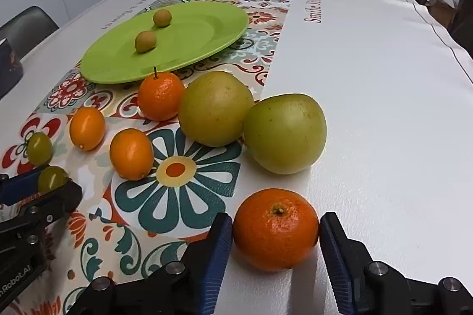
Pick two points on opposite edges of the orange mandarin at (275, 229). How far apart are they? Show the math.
Actual size ~ 3.9 cm
Edges: (273, 271), (278, 188)
Apparent size = sqrt((278 - 273)**2 + (271 - 188)**2) = 83 px
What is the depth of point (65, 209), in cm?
12.9
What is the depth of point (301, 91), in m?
0.225
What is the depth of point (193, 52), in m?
0.252
